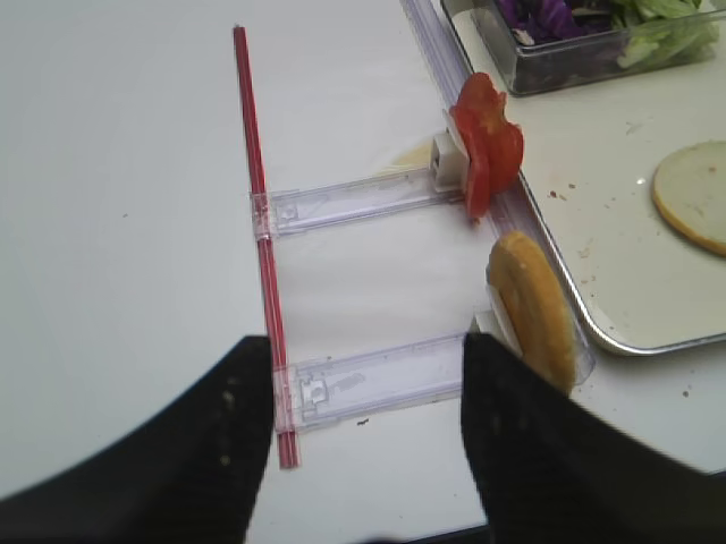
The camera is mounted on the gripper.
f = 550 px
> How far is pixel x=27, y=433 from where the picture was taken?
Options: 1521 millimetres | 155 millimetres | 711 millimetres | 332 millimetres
332 millimetres
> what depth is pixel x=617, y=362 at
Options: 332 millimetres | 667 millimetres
332 millimetres
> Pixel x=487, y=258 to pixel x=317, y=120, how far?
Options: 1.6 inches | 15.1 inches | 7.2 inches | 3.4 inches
7.2 inches
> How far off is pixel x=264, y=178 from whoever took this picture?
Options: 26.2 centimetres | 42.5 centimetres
42.5 centimetres
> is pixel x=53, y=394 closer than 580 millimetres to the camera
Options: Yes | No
Yes
